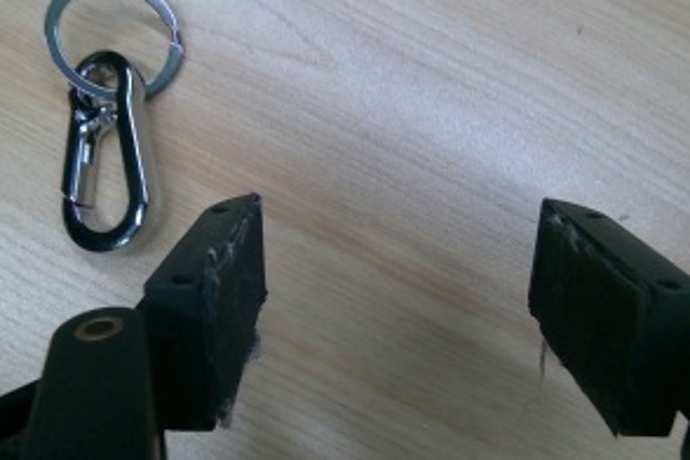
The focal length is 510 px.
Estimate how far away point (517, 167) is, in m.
0.129
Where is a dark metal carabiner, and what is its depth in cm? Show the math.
Location: (99, 116)
Opposite edges: (107, 52), (107, 249)
Span in pixels = 249 - 52 = 197 px
Actual span ~ 4.8 cm
Distance from the camera = focal length * actual span / span in pixels = 510 * 4.8 / 197 = 12.4 cm
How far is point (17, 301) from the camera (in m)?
0.118
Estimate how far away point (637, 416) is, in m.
0.073
